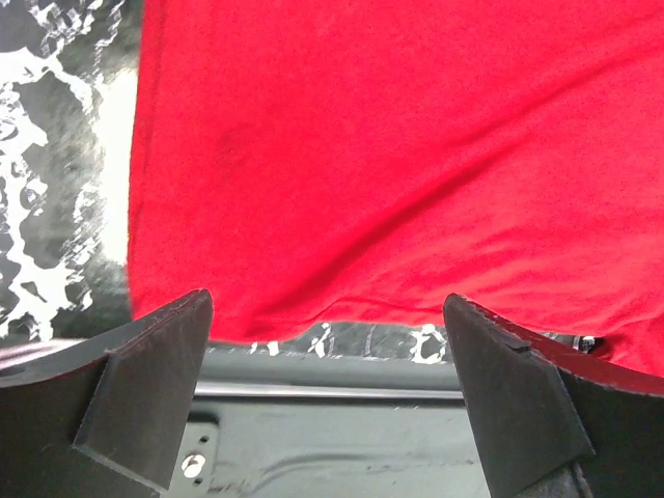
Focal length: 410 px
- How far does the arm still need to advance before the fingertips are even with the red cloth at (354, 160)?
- 11.7 cm.
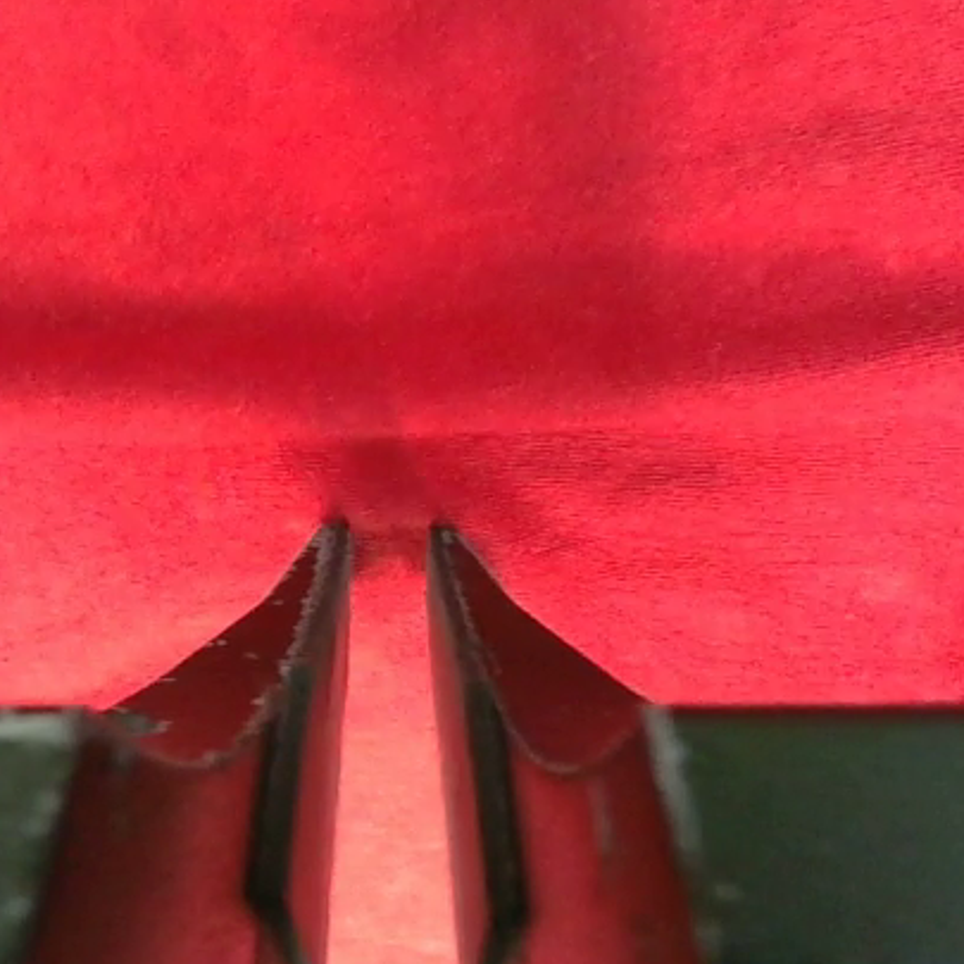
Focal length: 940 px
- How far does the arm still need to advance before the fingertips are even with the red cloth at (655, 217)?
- 1.6 cm.
